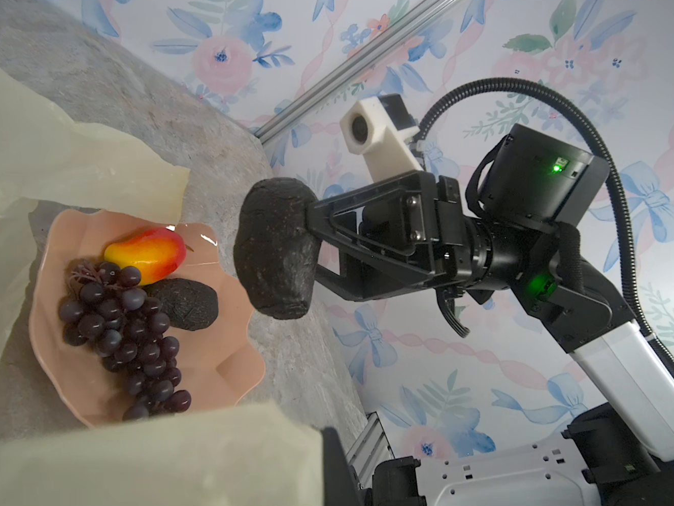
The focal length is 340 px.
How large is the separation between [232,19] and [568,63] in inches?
26.05

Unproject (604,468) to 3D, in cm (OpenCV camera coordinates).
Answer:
(25.3, 19.0, 33.6)

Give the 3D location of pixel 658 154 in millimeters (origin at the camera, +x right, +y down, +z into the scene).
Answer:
(574, -165, 634)

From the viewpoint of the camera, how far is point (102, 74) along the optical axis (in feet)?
1.549

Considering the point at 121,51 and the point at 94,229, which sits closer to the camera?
the point at 94,229

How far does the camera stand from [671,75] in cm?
63.4

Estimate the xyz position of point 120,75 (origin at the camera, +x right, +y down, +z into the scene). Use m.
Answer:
(-0.335, -0.256, 0.508)

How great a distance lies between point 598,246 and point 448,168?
0.313 meters

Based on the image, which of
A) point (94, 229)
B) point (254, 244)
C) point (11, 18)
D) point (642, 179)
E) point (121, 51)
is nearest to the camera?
point (254, 244)

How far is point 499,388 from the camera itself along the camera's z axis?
0.719 meters

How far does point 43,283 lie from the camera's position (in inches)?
9.89

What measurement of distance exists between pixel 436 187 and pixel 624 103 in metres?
0.681

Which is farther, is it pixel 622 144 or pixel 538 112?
pixel 538 112

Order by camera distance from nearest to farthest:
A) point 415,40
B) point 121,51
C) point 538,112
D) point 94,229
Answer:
point 94,229 < point 121,51 < point 538,112 < point 415,40

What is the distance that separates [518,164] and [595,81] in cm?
61.2

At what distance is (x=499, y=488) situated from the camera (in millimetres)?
385

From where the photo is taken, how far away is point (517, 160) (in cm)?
25.6

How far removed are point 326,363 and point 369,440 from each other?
181mm

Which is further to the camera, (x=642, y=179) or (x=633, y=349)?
(x=642, y=179)

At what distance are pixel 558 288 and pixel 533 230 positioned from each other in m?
0.044

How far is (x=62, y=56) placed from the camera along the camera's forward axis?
421 millimetres

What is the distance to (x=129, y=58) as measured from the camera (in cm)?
54.9

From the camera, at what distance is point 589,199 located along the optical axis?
25.4 cm
